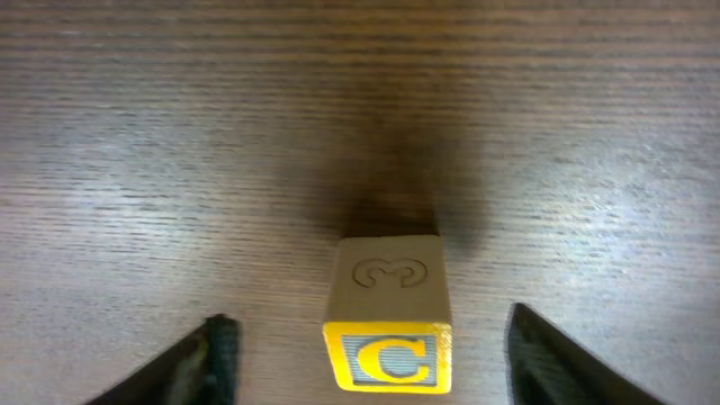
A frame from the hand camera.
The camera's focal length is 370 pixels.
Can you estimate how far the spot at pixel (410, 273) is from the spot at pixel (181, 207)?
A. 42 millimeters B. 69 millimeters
B.
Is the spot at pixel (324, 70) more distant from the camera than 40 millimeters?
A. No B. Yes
B.
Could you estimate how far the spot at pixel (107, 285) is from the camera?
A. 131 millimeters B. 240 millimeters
A.
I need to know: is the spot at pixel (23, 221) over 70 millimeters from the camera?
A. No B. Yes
B.
